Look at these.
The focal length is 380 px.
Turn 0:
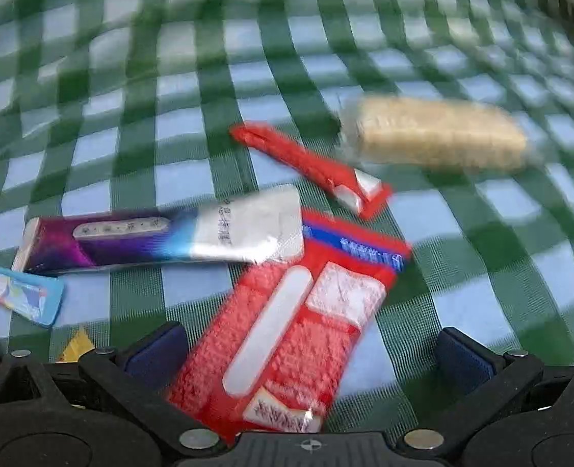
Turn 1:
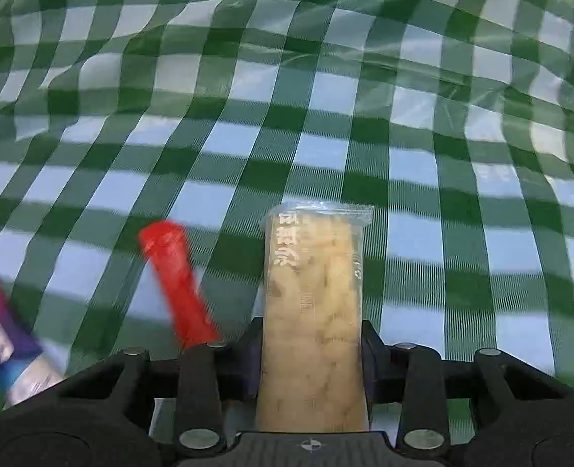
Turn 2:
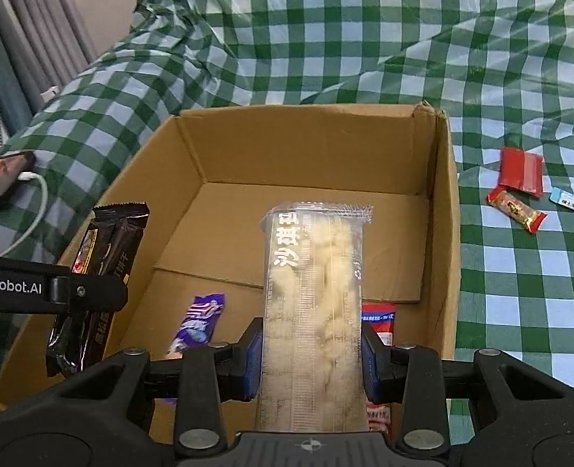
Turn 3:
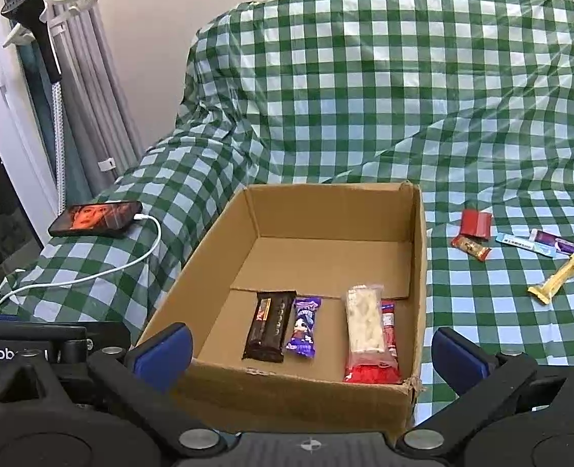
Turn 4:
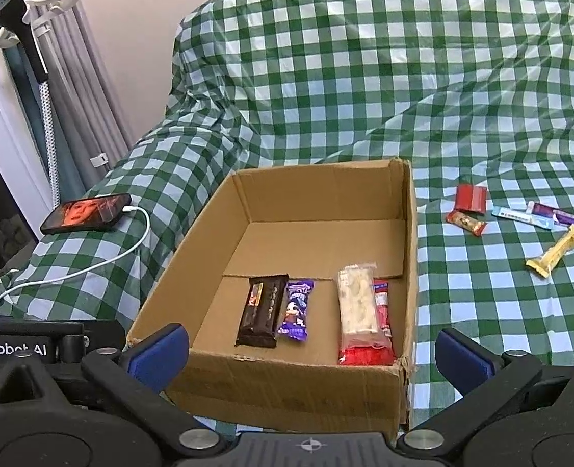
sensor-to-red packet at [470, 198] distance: 582 mm
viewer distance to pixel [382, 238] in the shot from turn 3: 582 mm
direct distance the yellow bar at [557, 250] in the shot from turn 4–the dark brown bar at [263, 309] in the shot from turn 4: 402 mm
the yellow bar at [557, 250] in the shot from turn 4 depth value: 424 mm
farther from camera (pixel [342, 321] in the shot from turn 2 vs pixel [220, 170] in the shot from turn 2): pixel [220, 170] in the shot from turn 2
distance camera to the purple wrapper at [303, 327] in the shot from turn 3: 435 mm
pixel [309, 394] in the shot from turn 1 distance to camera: 111 mm
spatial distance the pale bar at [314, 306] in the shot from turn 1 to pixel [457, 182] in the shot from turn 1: 145 mm
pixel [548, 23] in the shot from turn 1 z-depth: 229 mm
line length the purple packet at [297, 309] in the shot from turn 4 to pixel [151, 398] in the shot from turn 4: 369 mm
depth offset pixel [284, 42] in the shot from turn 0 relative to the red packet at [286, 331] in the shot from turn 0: 168 mm
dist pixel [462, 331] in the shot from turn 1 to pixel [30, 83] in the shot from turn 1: 356 mm
